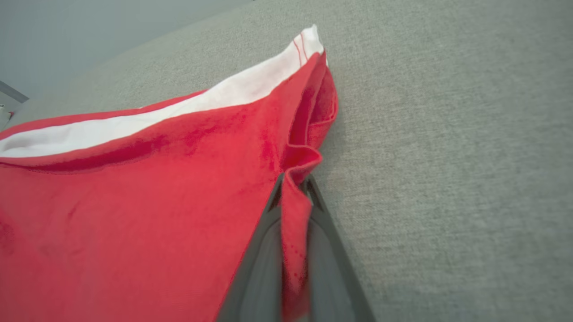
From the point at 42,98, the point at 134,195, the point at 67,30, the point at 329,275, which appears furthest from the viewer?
the point at 67,30

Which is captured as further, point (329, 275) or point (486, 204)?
point (486, 204)

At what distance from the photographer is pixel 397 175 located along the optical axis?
0.351 feet

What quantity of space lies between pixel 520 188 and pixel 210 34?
0.949 ft

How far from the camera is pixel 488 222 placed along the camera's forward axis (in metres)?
0.088

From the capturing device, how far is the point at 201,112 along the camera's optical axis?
141 millimetres

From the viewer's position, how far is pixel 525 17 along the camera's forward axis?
0.427 ft

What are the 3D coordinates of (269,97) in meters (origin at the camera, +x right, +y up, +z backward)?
(-0.010, 0.037, -0.130)

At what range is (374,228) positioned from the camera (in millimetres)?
100

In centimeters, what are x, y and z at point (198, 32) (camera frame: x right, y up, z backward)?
(-10.7, 15.5, -26.4)

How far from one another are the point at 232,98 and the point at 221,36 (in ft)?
0.440

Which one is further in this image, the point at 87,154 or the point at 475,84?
the point at 87,154

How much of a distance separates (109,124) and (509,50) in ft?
0.916

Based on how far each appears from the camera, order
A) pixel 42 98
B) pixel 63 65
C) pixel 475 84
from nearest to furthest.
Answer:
pixel 475 84
pixel 42 98
pixel 63 65

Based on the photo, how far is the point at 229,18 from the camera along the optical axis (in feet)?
0.850

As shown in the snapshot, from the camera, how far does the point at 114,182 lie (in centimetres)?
14.8

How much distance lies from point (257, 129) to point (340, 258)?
0.083 metres

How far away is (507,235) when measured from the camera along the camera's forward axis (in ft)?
0.276

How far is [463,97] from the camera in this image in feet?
0.381

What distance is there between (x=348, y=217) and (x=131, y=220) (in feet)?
0.405

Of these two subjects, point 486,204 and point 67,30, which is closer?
point 486,204

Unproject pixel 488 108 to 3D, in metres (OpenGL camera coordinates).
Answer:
(0.103, 0.027, -0.109)

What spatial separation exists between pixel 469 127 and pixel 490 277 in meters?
0.068
